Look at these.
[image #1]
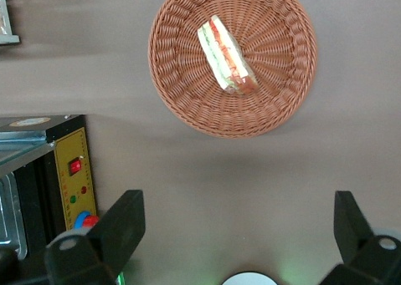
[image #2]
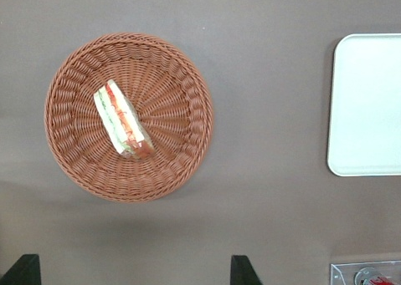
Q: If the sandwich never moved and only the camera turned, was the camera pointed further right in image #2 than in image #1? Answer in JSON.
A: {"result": "yes"}
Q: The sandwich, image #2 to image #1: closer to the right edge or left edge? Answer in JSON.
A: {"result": "right edge"}
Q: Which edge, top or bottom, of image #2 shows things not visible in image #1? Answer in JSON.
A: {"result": "top"}
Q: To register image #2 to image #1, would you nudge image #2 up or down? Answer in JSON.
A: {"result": "up"}
